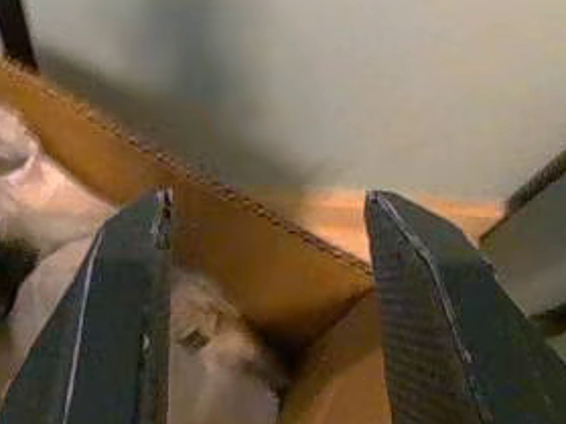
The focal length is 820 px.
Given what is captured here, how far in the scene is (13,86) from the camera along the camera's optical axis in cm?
42.7

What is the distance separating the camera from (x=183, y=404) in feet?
1.995

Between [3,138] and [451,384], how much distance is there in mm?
463

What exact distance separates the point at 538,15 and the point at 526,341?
17.87 inches

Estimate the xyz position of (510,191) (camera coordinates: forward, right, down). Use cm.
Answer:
(79.7, 21.0, -2.1)

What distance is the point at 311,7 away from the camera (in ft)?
1.613

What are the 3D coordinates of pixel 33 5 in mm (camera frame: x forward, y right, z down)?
(492, -155, -128)

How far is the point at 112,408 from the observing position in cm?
7.4

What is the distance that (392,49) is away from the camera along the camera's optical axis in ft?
1.774

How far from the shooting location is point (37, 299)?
546 millimetres

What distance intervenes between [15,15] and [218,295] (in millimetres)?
243

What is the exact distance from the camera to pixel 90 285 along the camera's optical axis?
0.086 meters

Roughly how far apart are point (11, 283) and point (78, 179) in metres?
0.096

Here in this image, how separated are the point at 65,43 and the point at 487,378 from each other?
0.501 meters

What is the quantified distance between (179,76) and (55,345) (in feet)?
1.682

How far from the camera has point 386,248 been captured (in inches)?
4.12

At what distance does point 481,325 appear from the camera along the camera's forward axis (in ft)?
0.278

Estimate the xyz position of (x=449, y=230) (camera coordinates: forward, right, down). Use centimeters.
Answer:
(9.9, 1.9, 0.2)
